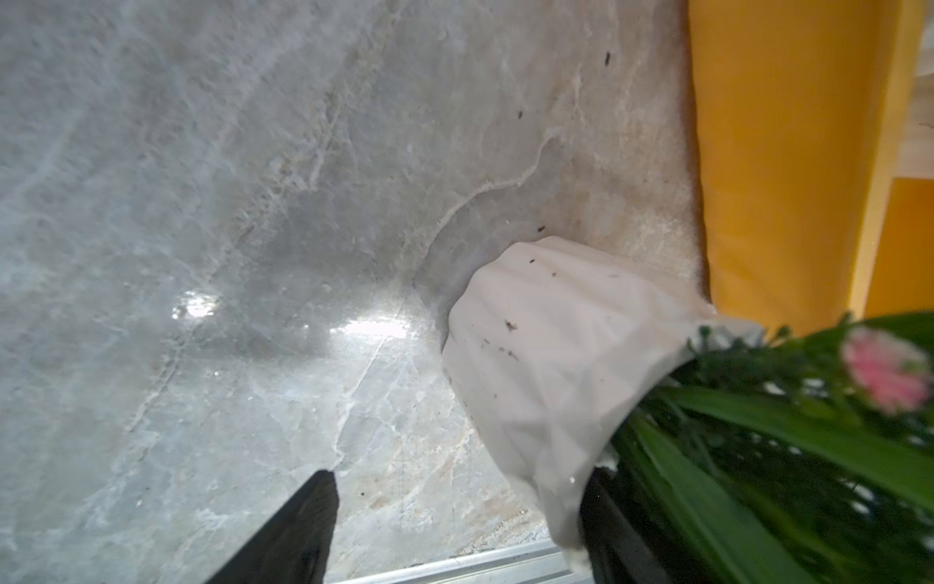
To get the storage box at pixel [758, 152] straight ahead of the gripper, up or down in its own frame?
up
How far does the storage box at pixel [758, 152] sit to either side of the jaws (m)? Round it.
right by 0.11 metres
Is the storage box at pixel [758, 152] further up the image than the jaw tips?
yes
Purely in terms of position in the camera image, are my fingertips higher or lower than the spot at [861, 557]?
higher
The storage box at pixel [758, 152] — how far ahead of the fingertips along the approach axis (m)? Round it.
0.07 metres
